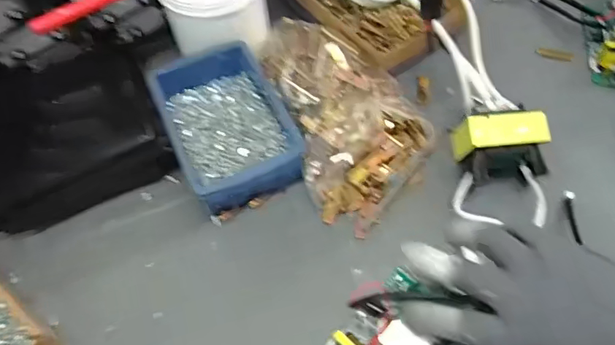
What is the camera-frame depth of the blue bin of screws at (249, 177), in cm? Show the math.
Edge pixels: (199, 54), (257, 198)
Real size across the line of sight ~ 13.7 cm
Apparent size = sqrt((257 - 199)**2 + (198 - 54)**2) = 155 px
Focal length ~ 500 px
Distance from the camera = focal length * real size / apparent size = 500 * 13.7 / 155 = 44.2 cm
